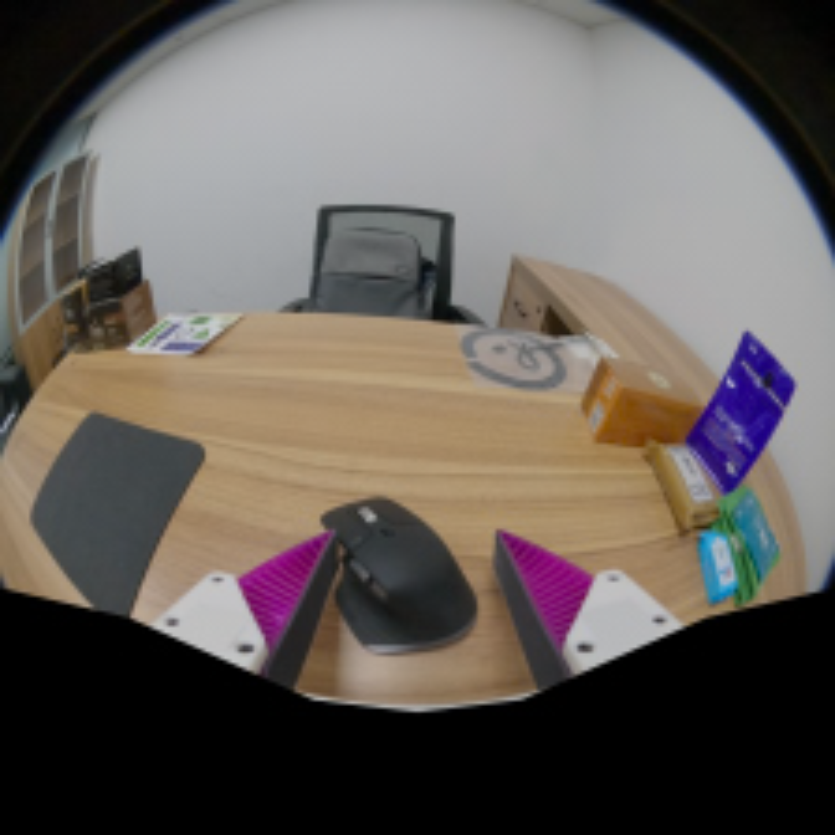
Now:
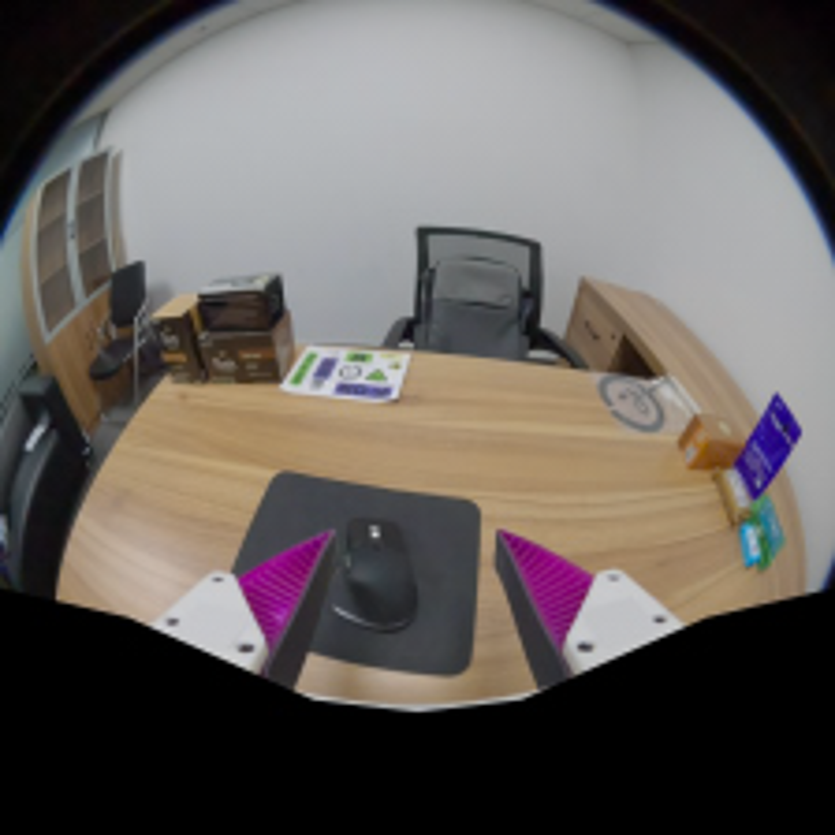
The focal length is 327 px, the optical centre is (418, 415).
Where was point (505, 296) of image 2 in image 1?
[400, 266]
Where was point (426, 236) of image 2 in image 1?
[329, 216]
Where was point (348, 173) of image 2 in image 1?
[284, 168]
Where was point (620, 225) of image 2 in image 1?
[568, 208]
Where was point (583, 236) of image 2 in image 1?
[525, 221]
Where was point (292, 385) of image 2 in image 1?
[137, 347]
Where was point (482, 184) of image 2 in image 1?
[414, 171]
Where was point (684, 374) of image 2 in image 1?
[618, 339]
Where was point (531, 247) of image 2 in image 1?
[442, 220]
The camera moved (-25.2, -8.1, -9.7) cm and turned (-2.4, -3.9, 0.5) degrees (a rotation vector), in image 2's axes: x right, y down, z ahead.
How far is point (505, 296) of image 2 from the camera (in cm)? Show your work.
In image 1: (400, 266)
Lens distortion: too large to triangulate
Estimated depth ≈ 90.2 cm
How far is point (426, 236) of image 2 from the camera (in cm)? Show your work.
In image 1: (329, 216)
Lens distortion: too large to triangulate
Estimated depth ≈ 93.5 cm
